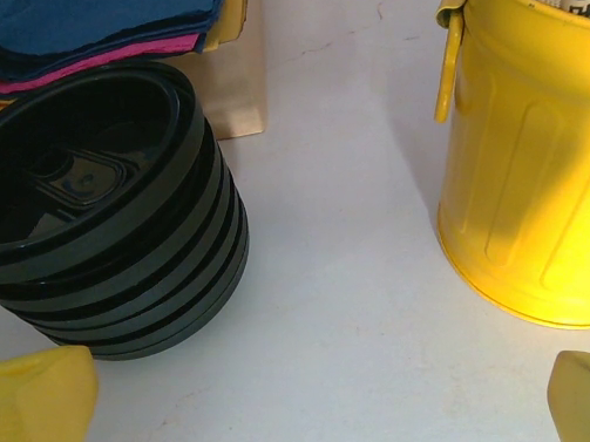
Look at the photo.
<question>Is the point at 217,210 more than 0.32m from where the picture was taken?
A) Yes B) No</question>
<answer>B)</answer>
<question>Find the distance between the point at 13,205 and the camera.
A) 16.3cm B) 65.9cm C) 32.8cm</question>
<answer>A)</answer>
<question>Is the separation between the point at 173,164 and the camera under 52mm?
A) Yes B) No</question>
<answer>B)</answer>
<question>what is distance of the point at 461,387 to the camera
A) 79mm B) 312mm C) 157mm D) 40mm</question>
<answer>C)</answer>
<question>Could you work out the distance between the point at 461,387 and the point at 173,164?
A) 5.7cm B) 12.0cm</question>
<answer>B)</answer>
